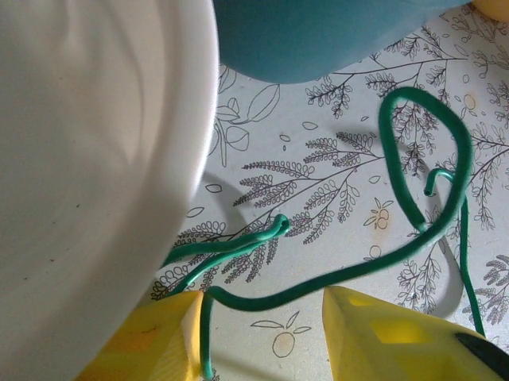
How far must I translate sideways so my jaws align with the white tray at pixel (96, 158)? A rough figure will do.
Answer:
2 inches to the left
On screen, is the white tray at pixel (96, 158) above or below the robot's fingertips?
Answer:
above
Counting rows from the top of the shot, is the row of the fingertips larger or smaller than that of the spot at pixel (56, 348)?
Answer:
smaller
